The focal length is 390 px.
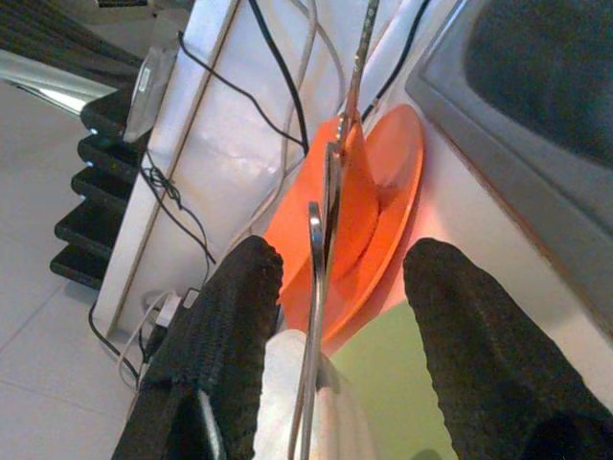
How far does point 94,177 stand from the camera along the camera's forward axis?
0.604m

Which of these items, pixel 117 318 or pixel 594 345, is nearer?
pixel 594 345

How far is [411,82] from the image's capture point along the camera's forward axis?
0.383 metres

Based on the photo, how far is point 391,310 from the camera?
0.691 ft

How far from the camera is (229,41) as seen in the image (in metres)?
0.438

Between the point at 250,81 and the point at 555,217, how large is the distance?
15.43 inches

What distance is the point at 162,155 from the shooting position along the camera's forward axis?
19.95 inches

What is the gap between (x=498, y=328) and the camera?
0.218 feet

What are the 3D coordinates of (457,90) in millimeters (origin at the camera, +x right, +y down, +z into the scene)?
(113, -108, 295)

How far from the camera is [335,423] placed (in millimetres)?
106

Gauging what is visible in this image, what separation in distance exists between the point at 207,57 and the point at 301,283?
31.2cm

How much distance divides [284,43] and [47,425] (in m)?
0.621

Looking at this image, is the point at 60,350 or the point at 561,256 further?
the point at 60,350

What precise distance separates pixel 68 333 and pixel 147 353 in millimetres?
186

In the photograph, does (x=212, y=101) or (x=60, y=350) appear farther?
(x=60, y=350)

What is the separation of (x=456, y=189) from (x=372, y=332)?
9.9 centimetres

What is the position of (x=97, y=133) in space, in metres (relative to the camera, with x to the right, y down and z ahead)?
(-0.305, -0.139, 0.546)

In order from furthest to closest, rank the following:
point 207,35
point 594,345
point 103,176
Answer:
point 103,176 → point 207,35 → point 594,345

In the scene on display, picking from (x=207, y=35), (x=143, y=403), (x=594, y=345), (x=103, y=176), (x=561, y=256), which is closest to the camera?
(x=143, y=403)

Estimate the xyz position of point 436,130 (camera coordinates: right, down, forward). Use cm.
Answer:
(9.6, -7.7, 29.3)

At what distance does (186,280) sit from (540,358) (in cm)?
63.5

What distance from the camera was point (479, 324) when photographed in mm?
69

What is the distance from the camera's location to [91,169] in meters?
0.608
